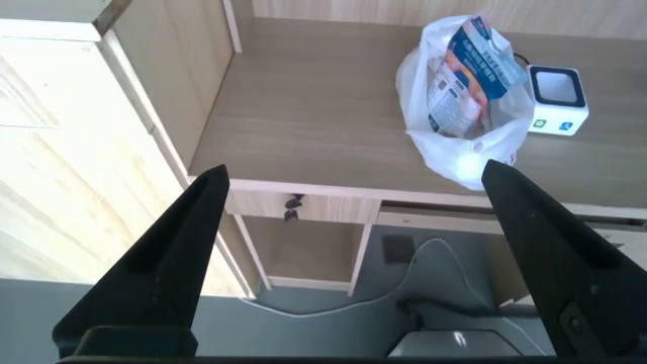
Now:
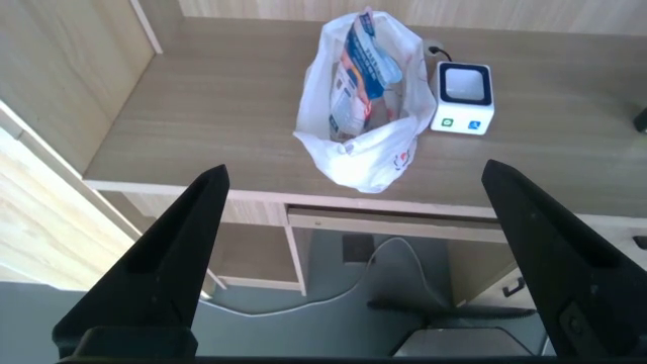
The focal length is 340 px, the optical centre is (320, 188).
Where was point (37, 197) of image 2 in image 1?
[136, 193]
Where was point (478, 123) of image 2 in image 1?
[570, 125]
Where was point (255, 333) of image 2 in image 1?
[303, 333]
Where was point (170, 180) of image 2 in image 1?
[273, 177]
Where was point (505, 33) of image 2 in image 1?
[571, 39]
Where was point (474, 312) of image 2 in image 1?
[518, 312]
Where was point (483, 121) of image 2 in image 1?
[575, 123]
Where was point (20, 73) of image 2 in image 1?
[157, 68]
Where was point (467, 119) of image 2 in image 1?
[560, 121]
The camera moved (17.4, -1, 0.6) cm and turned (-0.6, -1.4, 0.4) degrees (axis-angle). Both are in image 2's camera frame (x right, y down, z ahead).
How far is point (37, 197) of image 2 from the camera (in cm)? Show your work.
Match in image 1: (136, 193)
Lens distortion: small
Without the rotation = (136, 193) rotated by (0.6, 1.4, -0.4) degrees = (147, 191)
Disparity in x = 147 − 37 = 110 px
Pixels from centre = 147 − 320 = -173 px
Depth = (focal length × move right − pixels from centre × move ahead) / disparity = (340 × 17.4 − (-173) × 0.6) / 110 = (5916 − (-103.8)) / 110 = 6019.8 / 110 = 54.7 cm
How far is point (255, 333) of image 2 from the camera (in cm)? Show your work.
Match in image 1: (303, 333)
Lens distortion: small
Without the rotation = (303, 333) rotated by (0.6, 1.4, -0.4) degrees = (312, 329)
Disparity in x = 312 − 255 = 57 px
Pixels from centre = 312 − 320 = -8 px
Depth = (focal length × move right − pixels from centre × move ahead) / disparity = (340 × 17.4 − (-8) × 0.6) / 57 = (5916 − (-4.8)) / 57 = 5920.8 / 57 = 103.9 cm
